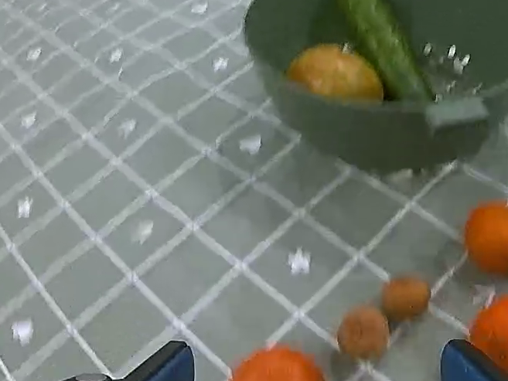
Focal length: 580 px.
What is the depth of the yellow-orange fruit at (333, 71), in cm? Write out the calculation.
Actual size ≈ 6.0 cm
Endpoints: (291, 62), (382, 82)
Size in the image = sqrt((382 - 291)^2 + (82 - 62)^2) = 93 px
Distance from the camera = focal length * actual size / size in the image = 580 * 6.0 / 93 = 37.4 cm
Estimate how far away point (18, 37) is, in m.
0.543
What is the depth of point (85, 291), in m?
0.332
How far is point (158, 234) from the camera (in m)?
0.356
